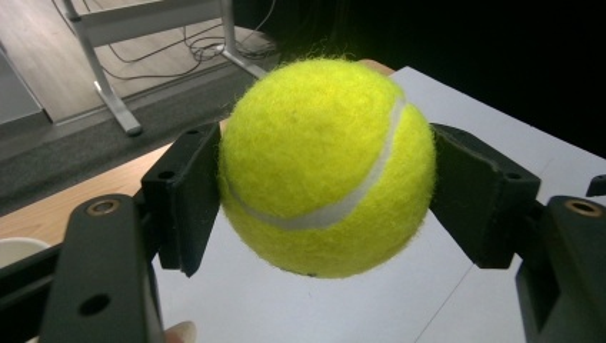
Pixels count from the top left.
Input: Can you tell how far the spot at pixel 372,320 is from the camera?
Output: Close to 0.28 meters.
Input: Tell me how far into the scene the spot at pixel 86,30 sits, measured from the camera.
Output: 1.35 meters.
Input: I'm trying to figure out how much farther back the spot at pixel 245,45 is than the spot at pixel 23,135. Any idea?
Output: Around 0.78 meters, I think.
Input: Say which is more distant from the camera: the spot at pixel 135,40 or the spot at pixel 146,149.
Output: That's the spot at pixel 135,40.
